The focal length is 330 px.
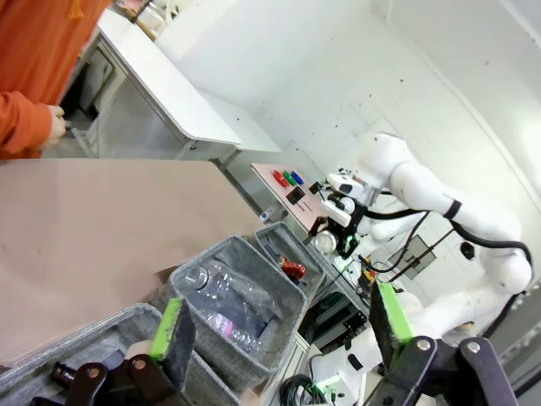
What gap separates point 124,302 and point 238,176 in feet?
12.060

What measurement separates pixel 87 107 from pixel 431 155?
3261mm

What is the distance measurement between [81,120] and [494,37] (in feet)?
11.712

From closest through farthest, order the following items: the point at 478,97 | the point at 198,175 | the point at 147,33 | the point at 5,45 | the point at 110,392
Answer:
the point at 110,392, the point at 5,45, the point at 198,175, the point at 147,33, the point at 478,97

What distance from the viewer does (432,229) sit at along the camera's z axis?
3.045 metres

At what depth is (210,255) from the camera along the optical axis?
2.158 feet

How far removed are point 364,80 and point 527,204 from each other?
2.294 m

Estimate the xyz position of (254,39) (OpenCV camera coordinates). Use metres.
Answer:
(-0.119, -1.284, 2.385)

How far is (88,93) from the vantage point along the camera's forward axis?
213.2 centimetres

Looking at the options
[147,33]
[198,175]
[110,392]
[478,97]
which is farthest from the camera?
[478,97]

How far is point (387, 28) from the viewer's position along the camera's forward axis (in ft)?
10.209

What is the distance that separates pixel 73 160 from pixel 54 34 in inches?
10.67

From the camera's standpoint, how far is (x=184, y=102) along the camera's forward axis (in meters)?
1.460

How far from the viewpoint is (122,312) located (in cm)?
36.0

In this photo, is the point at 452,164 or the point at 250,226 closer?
the point at 250,226

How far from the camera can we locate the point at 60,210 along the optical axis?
0.477 meters

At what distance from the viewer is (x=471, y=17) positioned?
2.277 m

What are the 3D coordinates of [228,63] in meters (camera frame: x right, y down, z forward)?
(-0.326, -1.094, 2.424)

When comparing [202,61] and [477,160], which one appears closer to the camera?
[202,61]

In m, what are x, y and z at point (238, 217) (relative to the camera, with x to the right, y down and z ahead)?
(-0.098, 0.045, 1.013)

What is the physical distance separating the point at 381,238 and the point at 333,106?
1.878 metres

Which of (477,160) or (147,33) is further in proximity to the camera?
(477,160)

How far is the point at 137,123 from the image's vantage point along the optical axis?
77.73 inches
